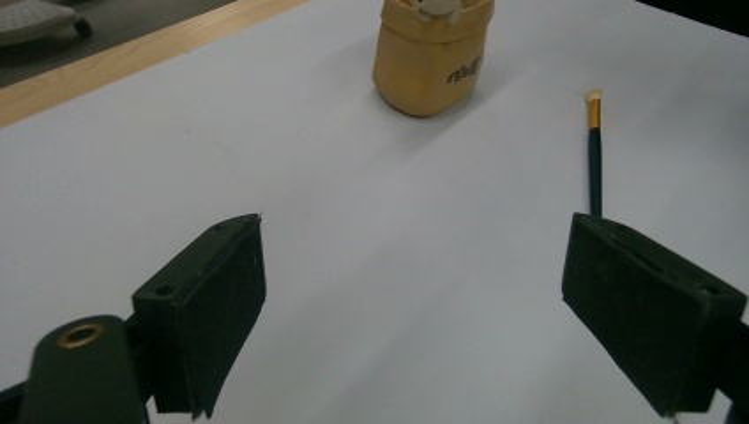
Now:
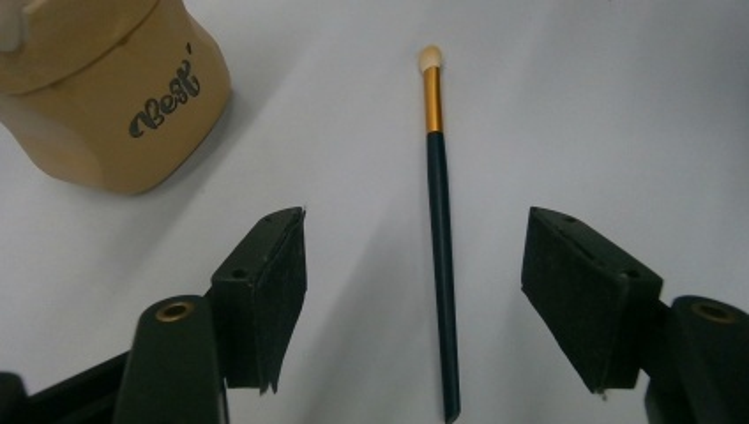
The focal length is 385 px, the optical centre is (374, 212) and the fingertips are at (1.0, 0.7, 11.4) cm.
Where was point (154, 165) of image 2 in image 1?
[441, 102]
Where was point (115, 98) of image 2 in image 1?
[456, 58]
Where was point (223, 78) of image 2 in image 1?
[478, 74]
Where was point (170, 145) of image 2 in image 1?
[452, 95]
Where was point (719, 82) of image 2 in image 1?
out of view
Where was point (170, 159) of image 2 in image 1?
[447, 103]
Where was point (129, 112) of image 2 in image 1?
[455, 68]
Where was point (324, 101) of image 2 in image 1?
[526, 102]
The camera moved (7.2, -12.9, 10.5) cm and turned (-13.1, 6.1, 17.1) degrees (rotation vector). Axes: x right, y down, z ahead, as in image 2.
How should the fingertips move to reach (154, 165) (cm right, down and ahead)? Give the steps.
Same point in image 1: (441, 102)
Lens distortion: small
With the camera's turn undone = (441, 102) rotated by (13.1, -6.1, -17.1) degrees = (352, -10)
Disparity in x = 352 - 154 = 198 px
Pixels from centre = 352 - 374 = -22 px
Depth = (focal length * move right - pixels from centre * move ahead) / disparity = (385 * 7.2 - (-22) * 10.5) / 198 = (2772 - (-231)) / 198 = 3003 / 198 = 15.2 cm
Right of the camera = (x - centre x) * depth / focal length = (154 - 374) * 15.2 / 385 = -8.7 cm
Down from the camera = (y - centre y) * depth / focal length = (165 - 212) * 15.2 / 385 = -1.9 cm
Offset = (right, down, depth) - fingertips = (-8.7, -1.9, 15.2) - (1.0, 0.7, 11.4) = (-9.7, -2.6, 3.8) cm
Would the fingertips close on that exact spot? no
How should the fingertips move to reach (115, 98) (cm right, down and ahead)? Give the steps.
Same point in image 1: (456, 58)
Lens distortion: small
With the camera's turn undone = (456, 58) rotated by (13.1, -6.1, -17.1) degrees = (354, -67)
Disparity in x = 354 - 115 = 239 px
Pixels from centre = 354 - 374 = -20 px
Depth = (focal length * move right - pixels from centre * move ahead) / disparity = (385 * 7.2 - (-20) * 10.5) / 239 = (2772 - (-210)) / 239 = 2982 / 239 = 12.5 cm
Right of the camera = (x - centre x) * depth / focal length = (115 - 374) * 12.5 / 385 = -8.4 cm
Down from the camera = (y - centre y) * depth / focal length = (98 - 212) * 12.5 / 385 = -3.7 cm
Offset = (right, down, depth) - fingertips = (-8.4, -3.7, 12.5) - (1.0, 0.7, 11.4) = (-9.4, -4.4, 1.1) cm
Would the fingertips close on that exact spot? no
